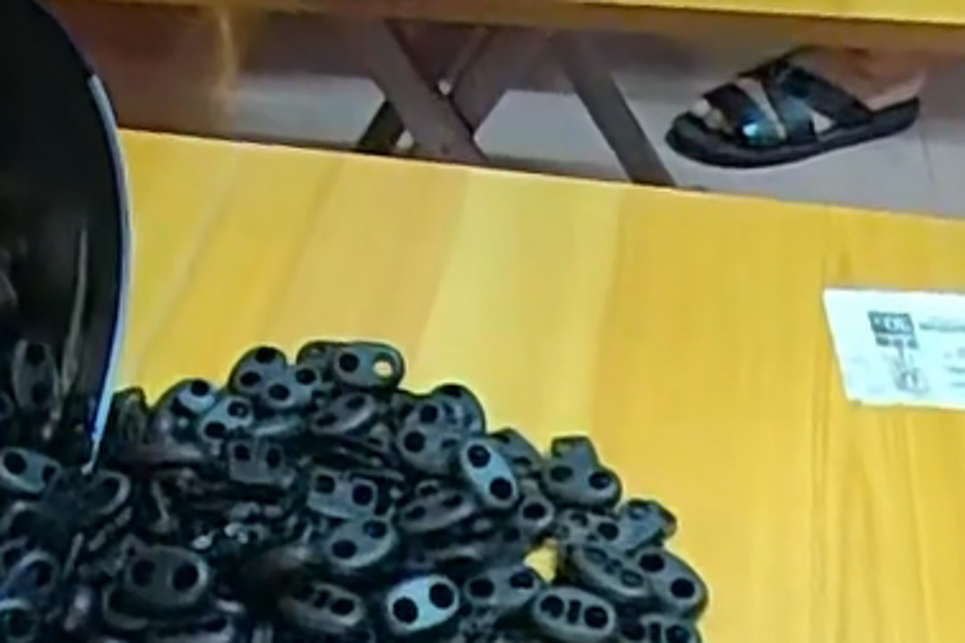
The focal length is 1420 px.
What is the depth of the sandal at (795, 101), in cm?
138.1
